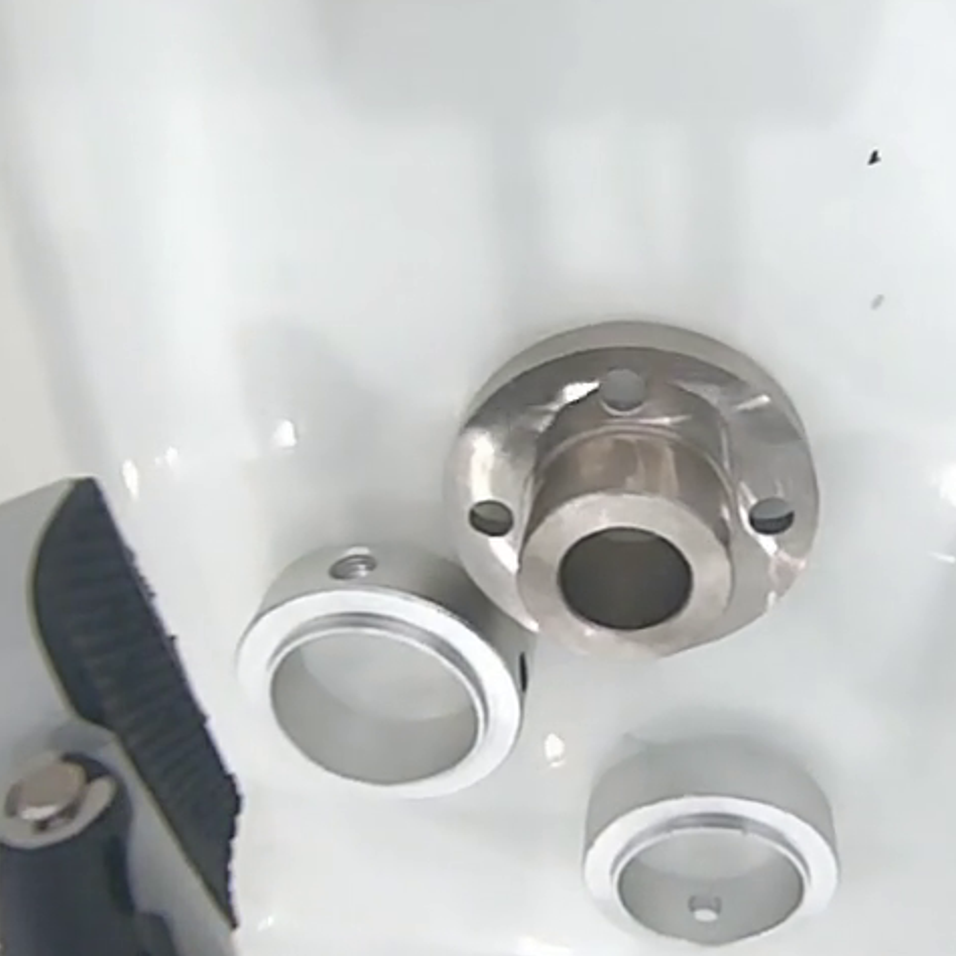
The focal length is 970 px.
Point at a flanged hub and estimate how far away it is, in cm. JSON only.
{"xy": [634, 509], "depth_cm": 12.5}
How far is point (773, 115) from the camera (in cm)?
12.1
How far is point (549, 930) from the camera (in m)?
0.220
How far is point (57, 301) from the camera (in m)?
0.141
